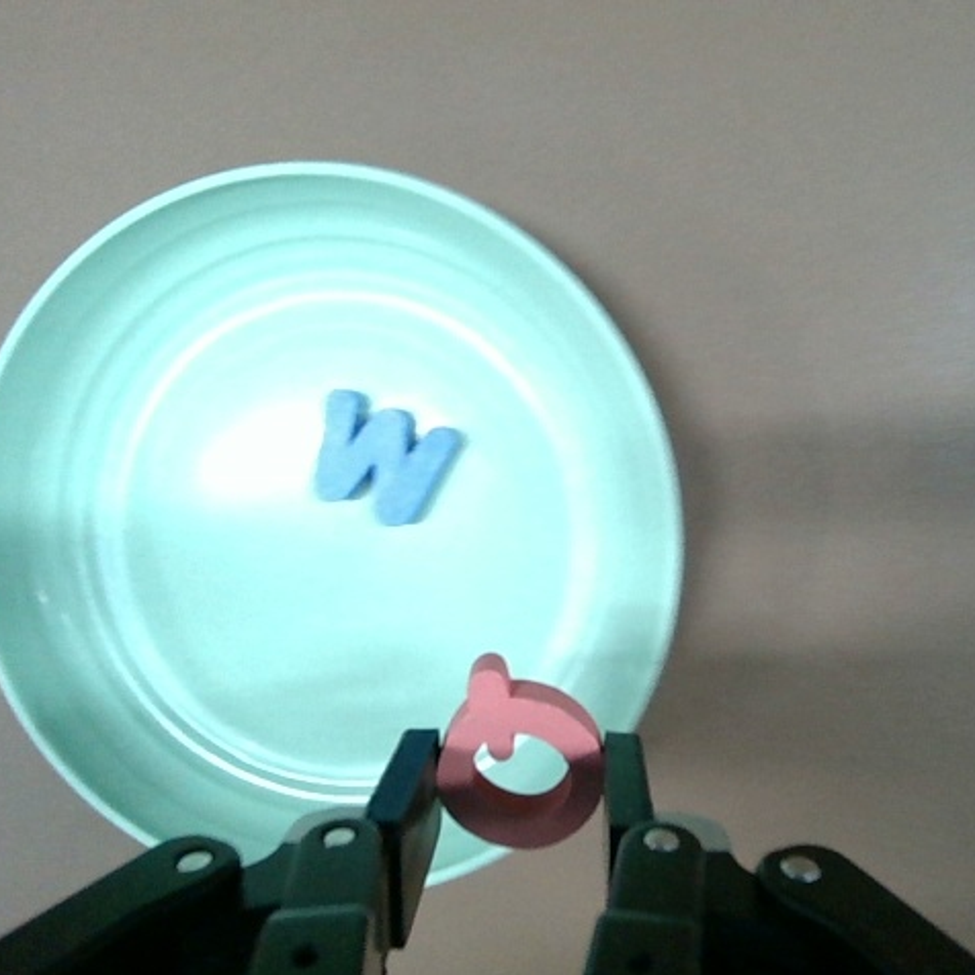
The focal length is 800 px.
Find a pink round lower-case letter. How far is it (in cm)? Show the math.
Position in the image: (502, 707)
Endpoints: (480, 833), (559, 690)
Span in pixels = sqrt((559 - 480)^2 + (833 - 690)^2) = 163 px
Physical span: about 3.1 cm
Depth = focal length * physical span / span in pixels = 800 * 3.1 / 163 = 15.2 cm
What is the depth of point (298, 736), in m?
0.238
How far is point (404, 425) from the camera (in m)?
0.224
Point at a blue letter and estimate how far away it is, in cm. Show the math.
Position in the image: (373, 451)
Endpoints: (323, 440), (438, 483)
Span in pixels = sqrt((438 - 323)^2 + (483 - 440)^2) = 123 px
Physical span: about 3.6 cm
Depth = focal length * physical span / span in pixels = 800 * 3.6 / 123 = 23.4 cm
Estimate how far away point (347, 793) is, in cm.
23.5
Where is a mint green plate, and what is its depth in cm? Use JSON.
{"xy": [220, 644], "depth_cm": 23.9}
